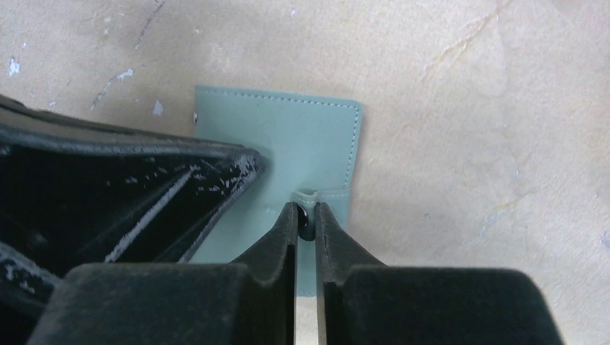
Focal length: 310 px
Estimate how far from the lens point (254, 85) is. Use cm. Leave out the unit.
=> 15.4
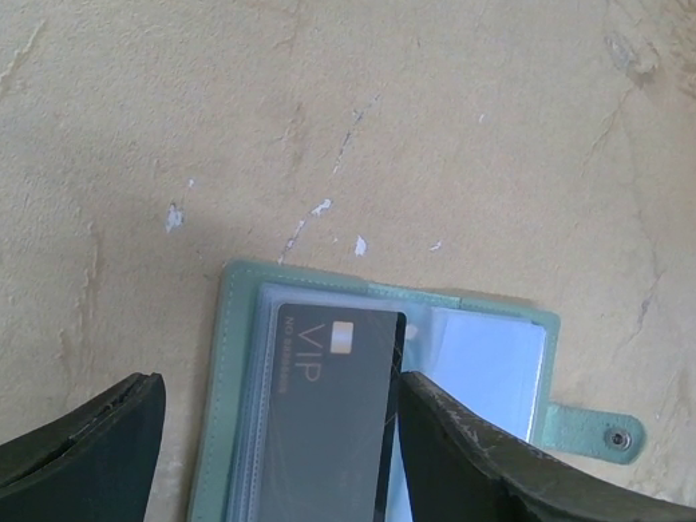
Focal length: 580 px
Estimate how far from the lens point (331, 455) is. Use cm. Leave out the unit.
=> 19.6
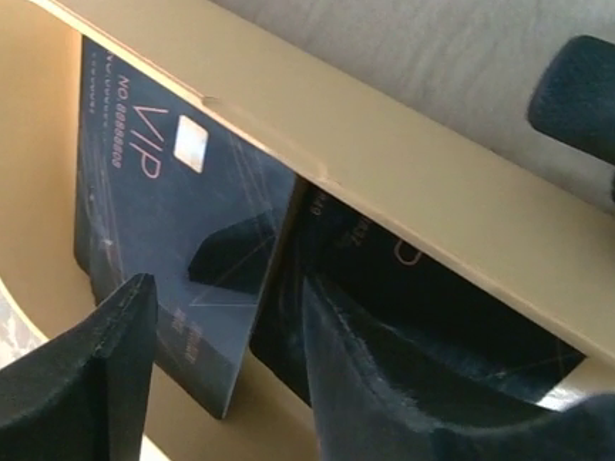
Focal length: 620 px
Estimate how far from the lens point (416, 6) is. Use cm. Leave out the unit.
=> 12.1
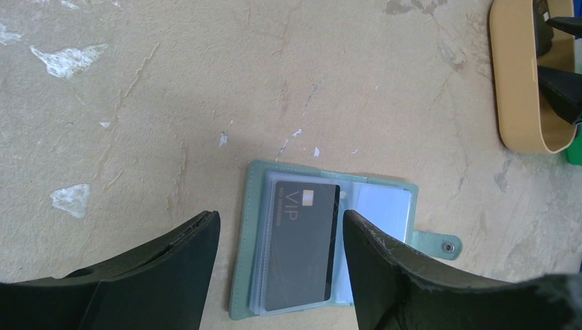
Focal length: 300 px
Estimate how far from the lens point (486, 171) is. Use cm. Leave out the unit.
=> 33.6
